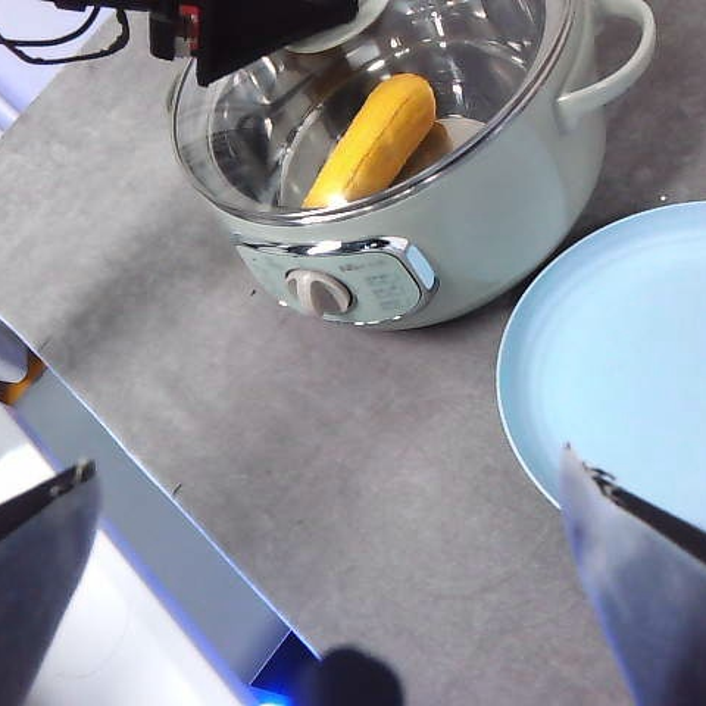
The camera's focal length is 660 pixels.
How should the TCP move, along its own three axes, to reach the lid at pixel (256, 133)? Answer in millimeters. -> Measured from the fingertips in the gripper's own frame, the lid at pixel (256, 133) lies 52 millimeters to the left, 47 millimeters up and 352 millimeters forward.
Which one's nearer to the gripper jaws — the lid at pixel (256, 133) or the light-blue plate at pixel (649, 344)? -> It would be the light-blue plate.
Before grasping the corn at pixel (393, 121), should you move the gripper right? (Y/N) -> Y.
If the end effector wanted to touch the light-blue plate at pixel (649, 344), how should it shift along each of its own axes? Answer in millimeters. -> Move 174 millimeters to the right, 58 millimeters down and 228 millimeters forward.
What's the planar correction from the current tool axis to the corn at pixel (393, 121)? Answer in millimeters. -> The in-plane displacement from the gripper axis to the corn at pixel (393, 121) amounts to 37 millimeters to the right and 56 millimeters up.
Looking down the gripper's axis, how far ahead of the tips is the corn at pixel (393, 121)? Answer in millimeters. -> Looks like 319 millimeters.
